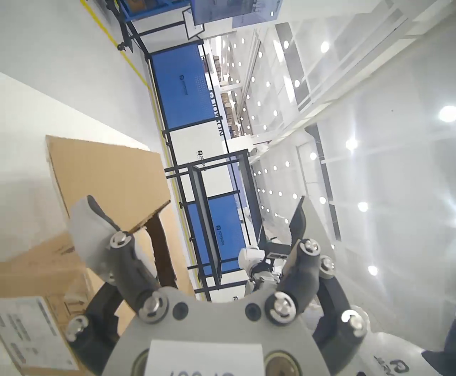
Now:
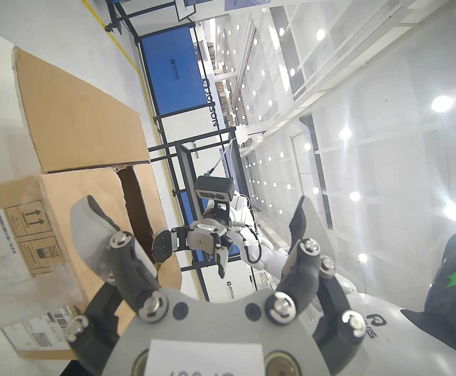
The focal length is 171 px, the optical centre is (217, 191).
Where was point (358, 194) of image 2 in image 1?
[366, 204]
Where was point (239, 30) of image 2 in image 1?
[244, 43]
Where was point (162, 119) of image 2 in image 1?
[171, 133]
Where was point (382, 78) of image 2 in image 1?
[388, 88]
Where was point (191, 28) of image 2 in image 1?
[199, 45]
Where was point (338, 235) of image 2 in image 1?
[346, 247]
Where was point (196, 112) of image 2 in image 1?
[204, 126]
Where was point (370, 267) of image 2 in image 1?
[380, 280]
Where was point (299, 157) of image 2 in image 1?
[304, 167]
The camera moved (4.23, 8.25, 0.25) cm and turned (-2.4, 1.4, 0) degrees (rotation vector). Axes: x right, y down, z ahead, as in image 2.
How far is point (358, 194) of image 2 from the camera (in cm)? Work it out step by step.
Match in image 1: (366, 204)
Lens distortion: too large to triangulate
Estimated depth ≈ 411.3 cm
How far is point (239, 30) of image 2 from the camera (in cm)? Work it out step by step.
Match in image 1: (244, 43)
Lens distortion: too large to triangulate
Estimated depth ≈ 417.4 cm
